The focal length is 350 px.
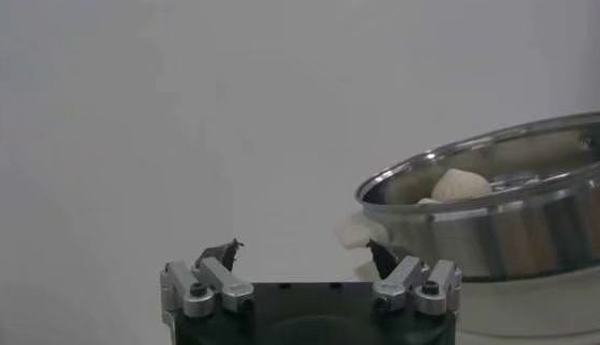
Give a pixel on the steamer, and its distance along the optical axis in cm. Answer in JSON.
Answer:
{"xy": [508, 220], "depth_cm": 28.4}

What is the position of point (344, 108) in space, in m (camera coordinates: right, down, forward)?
(0.086, -0.126, 0.693)

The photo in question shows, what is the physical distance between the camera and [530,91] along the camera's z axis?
75.0 cm

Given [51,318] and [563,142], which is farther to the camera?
[51,318]

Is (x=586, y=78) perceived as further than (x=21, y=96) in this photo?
Yes

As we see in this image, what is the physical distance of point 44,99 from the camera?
579mm

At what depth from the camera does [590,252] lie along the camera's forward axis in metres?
0.28

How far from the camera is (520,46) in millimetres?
739

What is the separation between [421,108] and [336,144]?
0.19m

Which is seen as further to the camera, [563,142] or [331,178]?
[331,178]

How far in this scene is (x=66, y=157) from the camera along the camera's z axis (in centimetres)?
59.5

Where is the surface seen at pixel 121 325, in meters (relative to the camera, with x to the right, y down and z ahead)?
(-0.333, 0.283, 0.640)

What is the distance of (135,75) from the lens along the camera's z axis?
60.9cm

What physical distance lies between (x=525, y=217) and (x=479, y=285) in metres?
0.07

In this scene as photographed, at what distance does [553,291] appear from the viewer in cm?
29.0

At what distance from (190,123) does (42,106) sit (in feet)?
0.82

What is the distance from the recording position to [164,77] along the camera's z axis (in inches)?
24.43

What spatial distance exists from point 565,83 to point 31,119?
3.435ft
